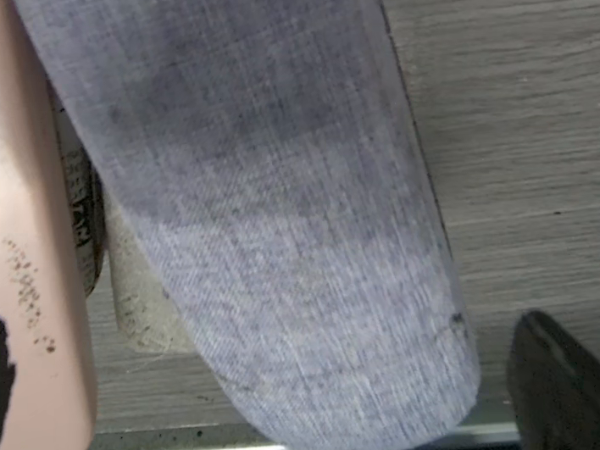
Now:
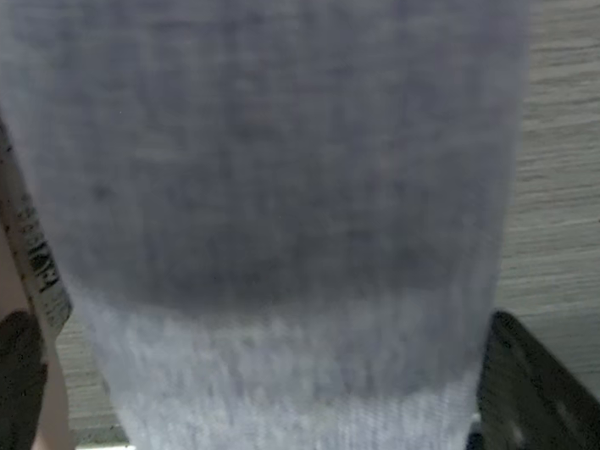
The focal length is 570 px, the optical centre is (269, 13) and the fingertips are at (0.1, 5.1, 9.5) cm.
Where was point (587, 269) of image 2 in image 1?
[550, 264]
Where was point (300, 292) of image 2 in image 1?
[255, 160]
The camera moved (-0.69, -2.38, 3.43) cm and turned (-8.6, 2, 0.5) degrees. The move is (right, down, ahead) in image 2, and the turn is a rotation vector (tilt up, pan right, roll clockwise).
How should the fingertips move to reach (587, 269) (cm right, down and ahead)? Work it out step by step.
Same point in image 1: (550, 264)
Lens distortion: small
With the camera's turn undone = (550, 264) rotated by (8.6, -2, -0.5) degrees = (514, 162)
Shift in y = 162 - 269 = -107 px
Pixels from centre = 162 - 13 = 149 px
Depth = (focal length · move down - pixels from centre · move ahead) / shift = (570 · (-2.38) - 149 · 3.43) / (-107) = (-1356.6 - 511.07) / (-107) = -1867.67 / (-107) = 17.5 cm
Right of the camera ≈ 9.8 cm
Down from the camera ≈ 7.3 cm
From the fingertips = (right, down, depth) - fingertips = (9.8, 7.3, 17.5) - (0.1, 5.1, 9.5) = (9.7, 2.2, 8.0) cm
Between the fingers? no
